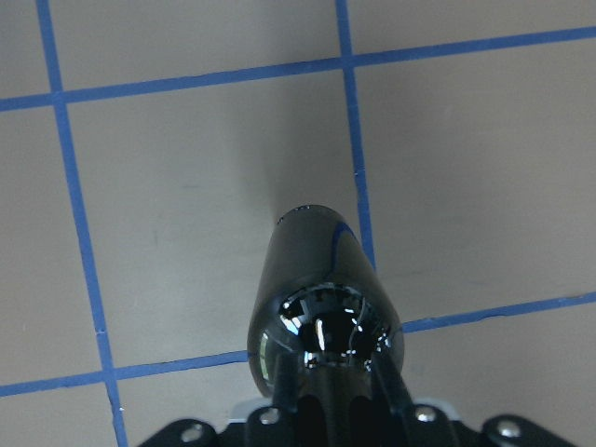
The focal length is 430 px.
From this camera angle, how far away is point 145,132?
358 mm

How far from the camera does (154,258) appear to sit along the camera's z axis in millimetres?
370

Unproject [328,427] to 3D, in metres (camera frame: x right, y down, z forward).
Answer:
(0.008, 0.060, 0.126)

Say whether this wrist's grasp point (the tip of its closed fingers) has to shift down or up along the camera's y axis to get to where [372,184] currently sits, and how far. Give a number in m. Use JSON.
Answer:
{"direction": "up", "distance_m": 0.092}

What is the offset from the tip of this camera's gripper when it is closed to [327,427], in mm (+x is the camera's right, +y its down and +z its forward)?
(-4, 1, -35)

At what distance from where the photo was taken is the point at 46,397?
376 millimetres

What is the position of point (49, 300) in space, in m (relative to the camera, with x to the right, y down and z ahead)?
(-0.215, 0.066, 0.367)

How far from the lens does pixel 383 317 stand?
19.5 centimetres

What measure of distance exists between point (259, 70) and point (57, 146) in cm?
17.8

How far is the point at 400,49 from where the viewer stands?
366mm

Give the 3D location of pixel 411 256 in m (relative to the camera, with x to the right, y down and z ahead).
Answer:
(0.098, 0.030, 0.387)

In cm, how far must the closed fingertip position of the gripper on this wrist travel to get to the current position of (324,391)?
1.5

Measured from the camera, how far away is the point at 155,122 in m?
0.36

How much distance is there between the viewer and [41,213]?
1.176ft

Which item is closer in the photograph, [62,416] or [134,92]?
[134,92]

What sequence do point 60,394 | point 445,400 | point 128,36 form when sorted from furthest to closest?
point 445,400 → point 60,394 → point 128,36

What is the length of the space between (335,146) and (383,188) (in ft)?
0.18

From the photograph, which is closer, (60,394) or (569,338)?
(60,394)

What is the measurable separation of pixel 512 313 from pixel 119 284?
1.165 feet

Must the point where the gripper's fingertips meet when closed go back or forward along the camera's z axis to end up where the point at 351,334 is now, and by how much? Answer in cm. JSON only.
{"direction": "forward", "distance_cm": 2.1}

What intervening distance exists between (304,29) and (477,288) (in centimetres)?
27.4

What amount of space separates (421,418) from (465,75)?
13.16 inches

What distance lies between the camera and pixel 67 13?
343 mm

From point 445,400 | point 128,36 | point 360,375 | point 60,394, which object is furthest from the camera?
point 445,400

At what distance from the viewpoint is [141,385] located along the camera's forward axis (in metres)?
0.38

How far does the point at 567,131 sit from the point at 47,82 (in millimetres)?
447
